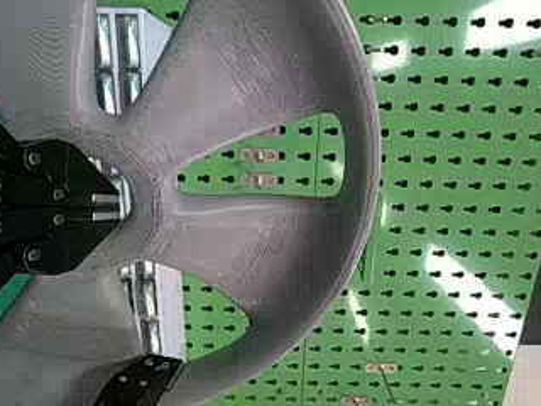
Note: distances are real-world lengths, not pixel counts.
The Euclidean distance from the spot at pixel (452, 225) to the spot at pixel (428, 263) measures 9.3 cm.
Measured from the camera, the farther of the spot at pixel (430, 41) and the spot at pixel (323, 227) is the spot at pixel (430, 41).
Relative to the camera, the spot at pixel (318, 193) sits at a depth of 74.2 cm.
